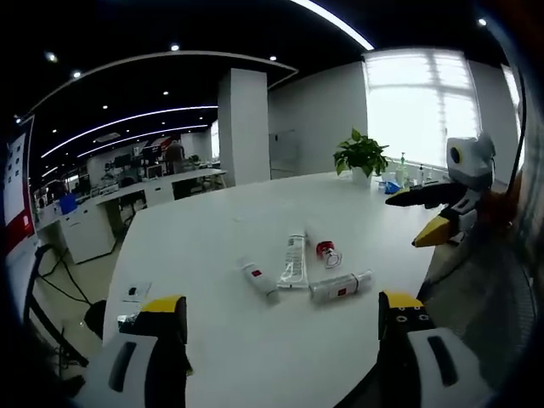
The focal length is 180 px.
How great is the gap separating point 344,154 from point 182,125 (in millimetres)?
5976

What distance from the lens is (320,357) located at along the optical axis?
17.1cm

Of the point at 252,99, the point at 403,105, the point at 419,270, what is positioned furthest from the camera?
the point at 252,99

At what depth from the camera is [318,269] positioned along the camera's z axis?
13.93 inches

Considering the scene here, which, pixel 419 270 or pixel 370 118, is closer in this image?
pixel 419 270

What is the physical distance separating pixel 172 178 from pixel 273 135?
2107 mm

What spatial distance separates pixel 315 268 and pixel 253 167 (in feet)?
8.84

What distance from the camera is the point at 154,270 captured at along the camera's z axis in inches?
13.44

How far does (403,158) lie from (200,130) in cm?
616.5

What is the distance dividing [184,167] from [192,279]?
336.5 cm

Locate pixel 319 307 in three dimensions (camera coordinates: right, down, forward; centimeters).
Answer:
(6.3, 15.0, 25.8)

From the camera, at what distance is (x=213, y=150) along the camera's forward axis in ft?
17.21

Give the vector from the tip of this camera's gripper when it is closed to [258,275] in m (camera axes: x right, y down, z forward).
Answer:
(-0.035, 0.058, 0.178)

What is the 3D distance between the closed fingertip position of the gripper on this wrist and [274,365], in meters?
0.14

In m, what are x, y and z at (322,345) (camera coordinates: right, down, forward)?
(0.057, 0.177, 0.190)

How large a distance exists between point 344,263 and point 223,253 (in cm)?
28.9

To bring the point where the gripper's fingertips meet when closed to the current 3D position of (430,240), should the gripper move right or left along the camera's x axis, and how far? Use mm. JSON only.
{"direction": "right", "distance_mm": 166}

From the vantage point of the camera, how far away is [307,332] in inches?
8.40

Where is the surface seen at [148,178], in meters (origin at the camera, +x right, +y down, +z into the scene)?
(-2.583, -0.695, 2.773)

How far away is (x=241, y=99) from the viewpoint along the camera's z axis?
7.645 ft

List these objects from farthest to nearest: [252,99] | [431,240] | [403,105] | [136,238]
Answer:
[252,99] > [403,105] > [136,238] > [431,240]

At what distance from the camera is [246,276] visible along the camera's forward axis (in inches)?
12.35

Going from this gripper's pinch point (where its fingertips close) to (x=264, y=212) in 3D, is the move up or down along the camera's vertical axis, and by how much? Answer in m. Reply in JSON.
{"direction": "up", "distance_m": 0.056}

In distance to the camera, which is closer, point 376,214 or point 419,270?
point 419,270

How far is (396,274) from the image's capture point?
0.994 ft

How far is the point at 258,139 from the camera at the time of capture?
9.020ft

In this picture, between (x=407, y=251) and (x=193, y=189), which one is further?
(x=193, y=189)
